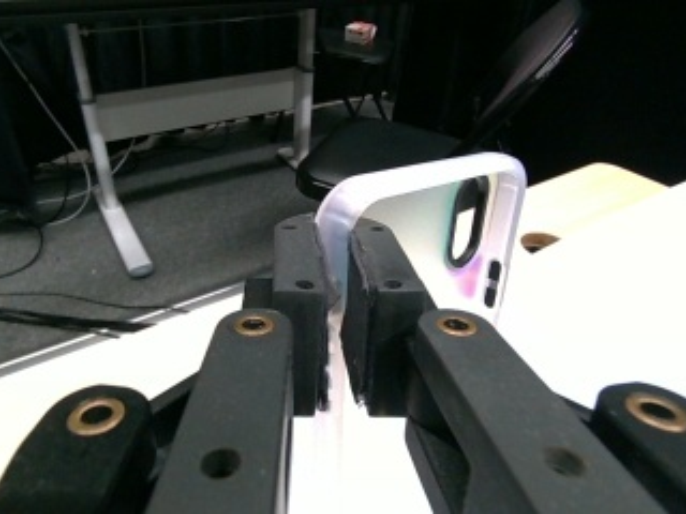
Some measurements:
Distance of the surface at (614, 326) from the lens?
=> It's about 360 mm away.
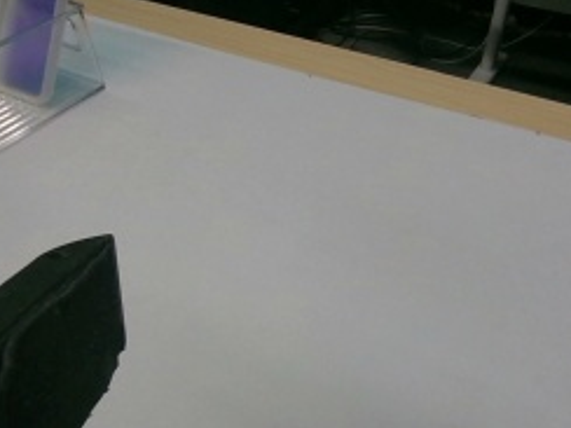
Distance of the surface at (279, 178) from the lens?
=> It's about 356 mm away.
